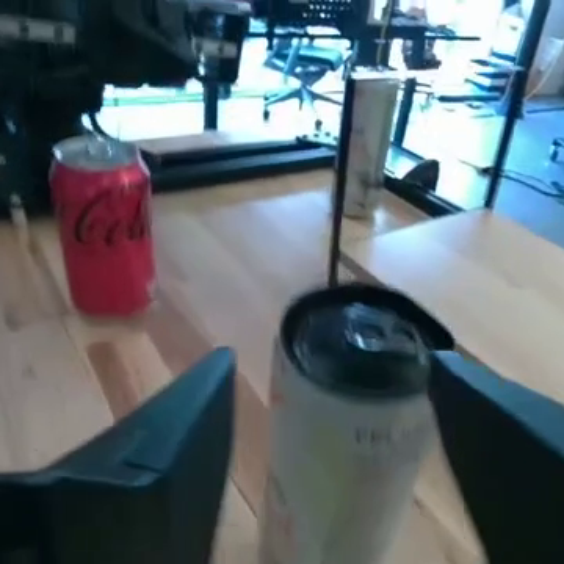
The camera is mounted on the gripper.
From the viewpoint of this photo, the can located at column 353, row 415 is 0.135 meters away.
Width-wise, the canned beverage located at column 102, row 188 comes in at 0.059 meters.
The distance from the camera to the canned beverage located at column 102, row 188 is 0.328 meters.
